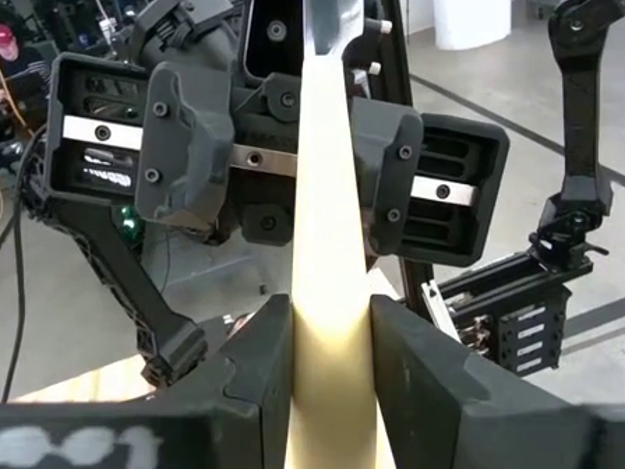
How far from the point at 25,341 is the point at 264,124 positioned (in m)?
2.586

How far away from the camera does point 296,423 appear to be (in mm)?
98

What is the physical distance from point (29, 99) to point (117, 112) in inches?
149.60

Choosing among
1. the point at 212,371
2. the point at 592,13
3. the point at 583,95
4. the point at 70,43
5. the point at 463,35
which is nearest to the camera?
the point at 212,371

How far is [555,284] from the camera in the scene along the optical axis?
70.0 centimetres

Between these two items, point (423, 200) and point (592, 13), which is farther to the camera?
point (592, 13)

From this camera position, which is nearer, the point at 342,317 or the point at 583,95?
the point at 342,317

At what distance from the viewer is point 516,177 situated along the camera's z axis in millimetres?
2461

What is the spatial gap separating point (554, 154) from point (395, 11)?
2485mm

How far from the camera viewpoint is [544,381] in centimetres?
148.5

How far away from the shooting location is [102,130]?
0.182 m

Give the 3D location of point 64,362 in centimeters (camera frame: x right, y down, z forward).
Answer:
(-115.7, 59.6, 204.8)

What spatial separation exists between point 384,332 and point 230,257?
7.513 feet

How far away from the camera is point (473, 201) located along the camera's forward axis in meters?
0.201

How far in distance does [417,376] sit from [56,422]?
56 mm

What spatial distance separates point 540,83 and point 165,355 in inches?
138.31

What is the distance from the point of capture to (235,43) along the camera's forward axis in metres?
0.245

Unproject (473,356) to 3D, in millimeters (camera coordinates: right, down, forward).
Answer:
(26, 20, 74)

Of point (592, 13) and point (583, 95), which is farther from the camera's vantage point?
point (583, 95)

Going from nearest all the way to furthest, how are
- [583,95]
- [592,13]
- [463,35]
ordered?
1. [592,13]
2. [583,95]
3. [463,35]

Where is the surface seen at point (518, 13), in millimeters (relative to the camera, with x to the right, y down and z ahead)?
(2043, -2200, 4568)

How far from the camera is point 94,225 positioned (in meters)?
0.496

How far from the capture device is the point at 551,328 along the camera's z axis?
0.738 meters
